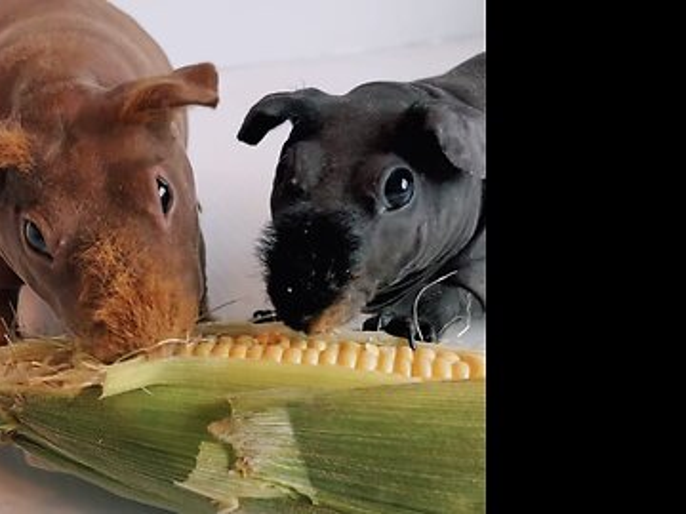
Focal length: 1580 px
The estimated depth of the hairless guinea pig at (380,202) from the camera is 16.2 in.
